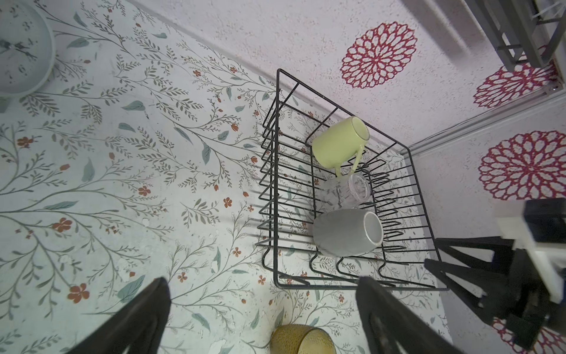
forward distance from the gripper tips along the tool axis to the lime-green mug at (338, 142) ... 33.9cm
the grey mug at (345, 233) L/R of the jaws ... Right
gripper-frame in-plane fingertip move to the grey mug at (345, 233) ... Right by 13.2cm; down by 15.1cm
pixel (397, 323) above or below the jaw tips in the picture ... Below
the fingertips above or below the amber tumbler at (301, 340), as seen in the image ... Above
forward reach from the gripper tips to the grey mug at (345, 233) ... 20.0cm
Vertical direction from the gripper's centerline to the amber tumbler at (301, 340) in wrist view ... Down
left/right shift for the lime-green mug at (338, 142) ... Right by 14.6cm
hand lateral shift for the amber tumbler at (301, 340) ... Right by 4.3cm
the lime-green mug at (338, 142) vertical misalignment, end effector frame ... Down by 4.2cm
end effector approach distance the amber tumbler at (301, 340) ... 7.7cm
